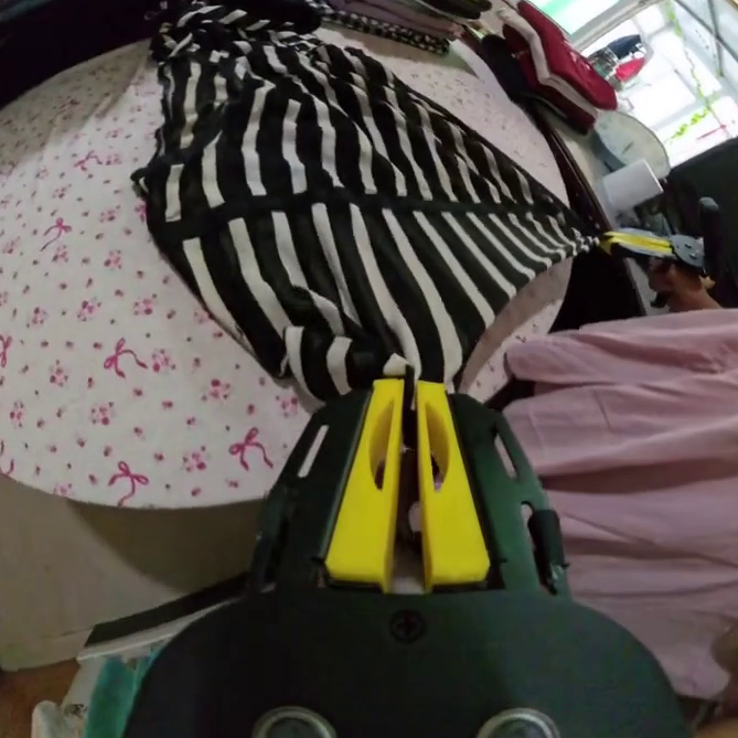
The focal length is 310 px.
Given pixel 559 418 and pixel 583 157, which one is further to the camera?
pixel 583 157

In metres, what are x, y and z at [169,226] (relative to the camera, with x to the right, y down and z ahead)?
(-0.173, -0.121, 0.223)

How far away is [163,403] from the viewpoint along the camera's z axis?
0.20m

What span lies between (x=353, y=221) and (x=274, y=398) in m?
0.18

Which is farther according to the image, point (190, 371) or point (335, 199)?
point (335, 199)

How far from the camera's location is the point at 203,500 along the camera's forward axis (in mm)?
202

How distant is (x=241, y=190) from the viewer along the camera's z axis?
0.834ft

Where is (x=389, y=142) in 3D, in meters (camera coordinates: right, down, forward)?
(0.018, -0.286, 0.336)

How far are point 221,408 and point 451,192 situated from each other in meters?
0.36

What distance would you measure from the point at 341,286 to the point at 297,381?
0.297ft

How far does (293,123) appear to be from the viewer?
0.29 metres

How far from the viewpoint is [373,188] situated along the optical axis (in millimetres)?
309

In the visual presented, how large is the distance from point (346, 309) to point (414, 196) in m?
0.17

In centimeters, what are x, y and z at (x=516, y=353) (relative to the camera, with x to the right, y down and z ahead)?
(17.1, -2.0, 33.5)

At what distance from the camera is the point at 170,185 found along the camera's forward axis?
0.23m

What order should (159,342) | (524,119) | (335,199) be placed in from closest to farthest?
(159,342), (335,199), (524,119)

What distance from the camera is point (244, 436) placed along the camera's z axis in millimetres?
224

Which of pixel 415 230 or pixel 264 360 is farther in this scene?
pixel 415 230

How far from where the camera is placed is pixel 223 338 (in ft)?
0.76

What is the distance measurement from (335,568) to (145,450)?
0.21 m

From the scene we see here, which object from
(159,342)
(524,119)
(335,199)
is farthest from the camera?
(524,119)

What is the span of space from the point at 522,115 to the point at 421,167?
57.9 centimetres

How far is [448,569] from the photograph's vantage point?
0.06 m
